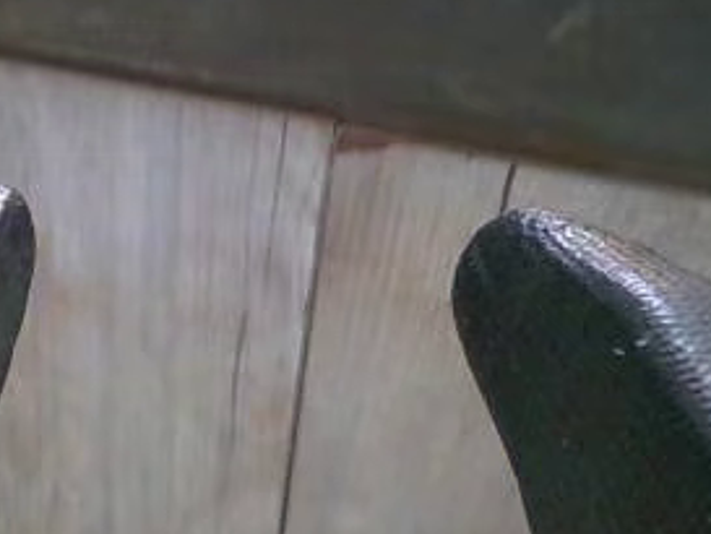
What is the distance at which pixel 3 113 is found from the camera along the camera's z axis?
325 millimetres

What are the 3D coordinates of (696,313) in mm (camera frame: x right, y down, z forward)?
(24, 3, 81)

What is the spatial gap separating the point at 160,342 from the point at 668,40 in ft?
0.692

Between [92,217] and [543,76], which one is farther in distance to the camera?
[92,217]

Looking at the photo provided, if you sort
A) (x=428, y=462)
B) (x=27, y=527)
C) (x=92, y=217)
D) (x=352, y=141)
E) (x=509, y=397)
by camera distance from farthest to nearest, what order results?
(x=27, y=527) → (x=428, y=462) → (x=92, y=217) → (x=352, y=141) → (x=509, y=397)

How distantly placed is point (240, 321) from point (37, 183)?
0.276 ft

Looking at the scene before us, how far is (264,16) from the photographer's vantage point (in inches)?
10.30

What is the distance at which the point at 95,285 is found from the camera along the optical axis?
37.2 cm

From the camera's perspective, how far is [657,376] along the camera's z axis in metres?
0.076

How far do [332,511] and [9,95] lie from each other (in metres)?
0.208

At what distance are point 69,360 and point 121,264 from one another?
6.3 cm

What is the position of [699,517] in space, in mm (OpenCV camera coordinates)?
(21, 15, 72)

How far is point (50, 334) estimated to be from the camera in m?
0.396

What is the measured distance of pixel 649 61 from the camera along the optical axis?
0.253 m

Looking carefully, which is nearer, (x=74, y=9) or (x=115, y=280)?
(x=74, y=9)

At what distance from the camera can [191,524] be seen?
0.455 m

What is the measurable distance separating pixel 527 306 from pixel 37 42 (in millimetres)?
218

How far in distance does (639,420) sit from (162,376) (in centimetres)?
33.4

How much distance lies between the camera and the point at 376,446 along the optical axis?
0.399m

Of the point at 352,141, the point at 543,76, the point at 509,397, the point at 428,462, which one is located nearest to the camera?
the point at 509,397

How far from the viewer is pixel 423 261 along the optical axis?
335mm

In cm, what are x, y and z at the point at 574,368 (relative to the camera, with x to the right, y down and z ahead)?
(1.7, 0.8, 8.8)

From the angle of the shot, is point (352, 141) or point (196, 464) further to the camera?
point (196, 464)
